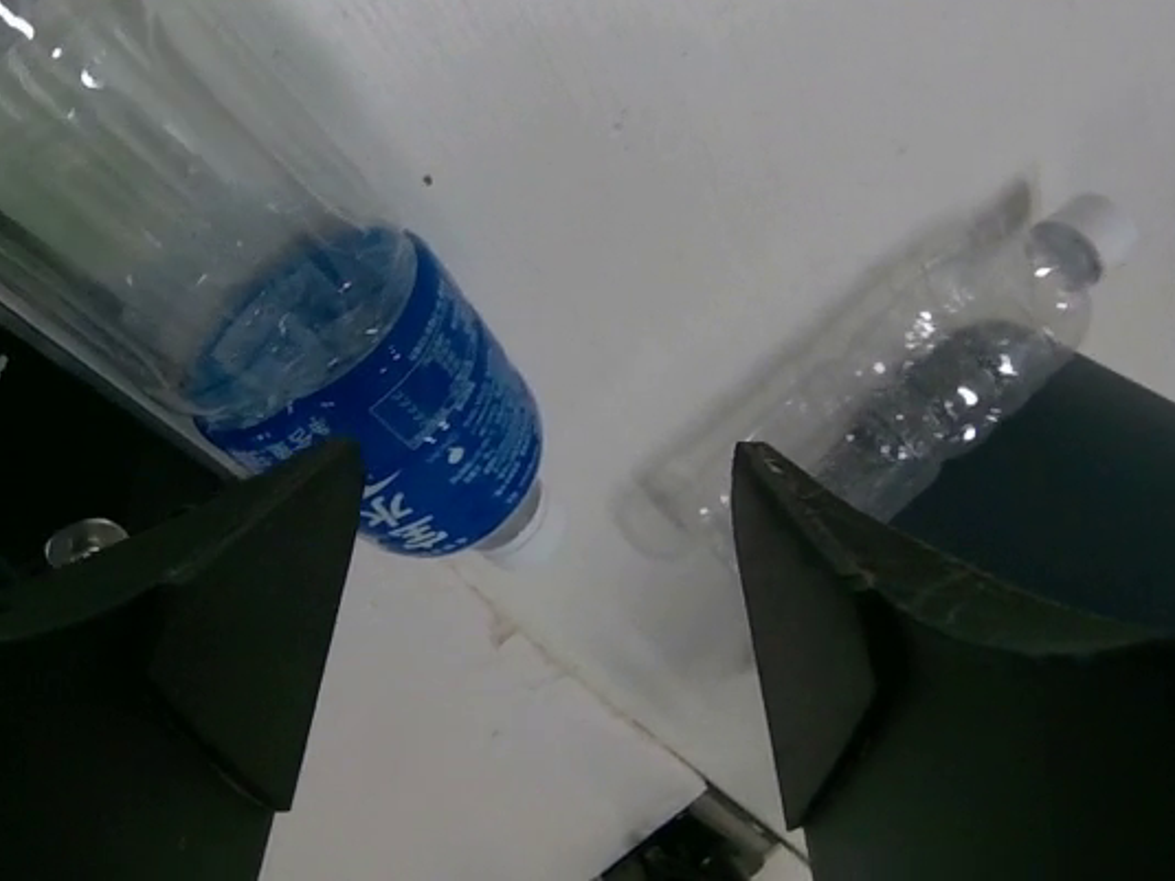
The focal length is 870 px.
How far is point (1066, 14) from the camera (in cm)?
30.6
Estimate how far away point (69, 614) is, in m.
0.073
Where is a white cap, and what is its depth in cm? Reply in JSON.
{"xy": [1112, 233], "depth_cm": 33.3}
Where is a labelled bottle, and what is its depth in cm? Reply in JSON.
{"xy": [97, 150], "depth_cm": 18.6}
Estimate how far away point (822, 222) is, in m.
0.307
